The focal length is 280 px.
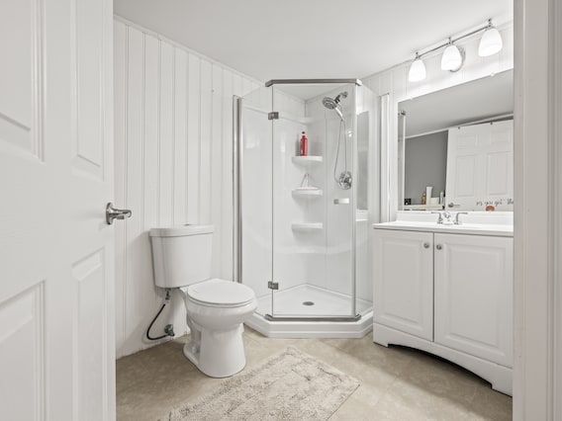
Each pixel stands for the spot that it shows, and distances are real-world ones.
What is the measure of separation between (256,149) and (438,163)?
1500 millimetres

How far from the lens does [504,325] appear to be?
1460 mm

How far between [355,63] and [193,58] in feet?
4.41

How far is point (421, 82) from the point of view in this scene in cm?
223

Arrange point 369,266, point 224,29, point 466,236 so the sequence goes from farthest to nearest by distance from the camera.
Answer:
point 369,266, point 224,29, point 466,236

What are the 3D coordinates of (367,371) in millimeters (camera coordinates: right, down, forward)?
(520, 961, 1645)

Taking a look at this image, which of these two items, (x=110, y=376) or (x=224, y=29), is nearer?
(x=110, y=376)

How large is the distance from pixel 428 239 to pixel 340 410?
1.10m

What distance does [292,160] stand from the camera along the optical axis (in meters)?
2.60

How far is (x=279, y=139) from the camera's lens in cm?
252

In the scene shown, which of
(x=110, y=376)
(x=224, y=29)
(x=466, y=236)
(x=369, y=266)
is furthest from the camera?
(x=369, y=266)

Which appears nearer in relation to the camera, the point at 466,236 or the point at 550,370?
the point at 550,370

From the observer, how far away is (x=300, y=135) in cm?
261

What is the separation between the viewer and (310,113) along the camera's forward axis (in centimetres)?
263

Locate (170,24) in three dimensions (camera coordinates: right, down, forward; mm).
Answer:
(-741, -1256, 1866)

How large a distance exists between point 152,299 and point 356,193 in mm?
1759

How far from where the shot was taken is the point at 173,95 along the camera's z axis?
6.82ft

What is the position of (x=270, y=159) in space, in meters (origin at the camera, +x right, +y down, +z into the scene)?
(-0.09, -0.46, 2.50)

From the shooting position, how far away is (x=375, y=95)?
96.9 inches

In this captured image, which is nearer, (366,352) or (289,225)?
(366,352)

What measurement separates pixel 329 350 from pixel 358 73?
7.72 ft

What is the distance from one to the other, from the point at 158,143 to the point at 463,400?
7.93 feet

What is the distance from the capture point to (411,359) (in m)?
1.79
